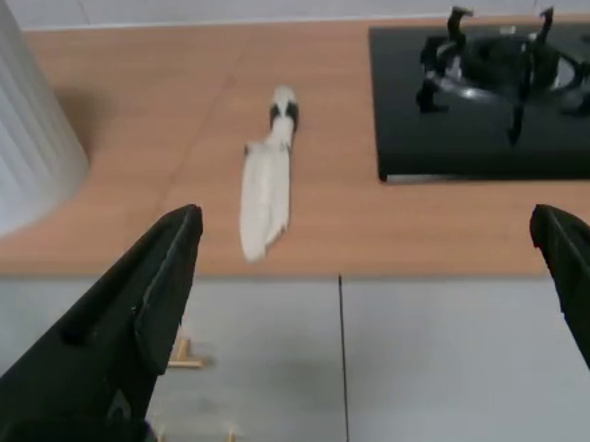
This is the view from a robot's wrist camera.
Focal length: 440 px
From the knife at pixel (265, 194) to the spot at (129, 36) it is 47.3cm.
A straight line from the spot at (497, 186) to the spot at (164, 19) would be 68.1cm long.
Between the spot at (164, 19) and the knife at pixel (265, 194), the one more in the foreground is the knife at pixel (265, 194).
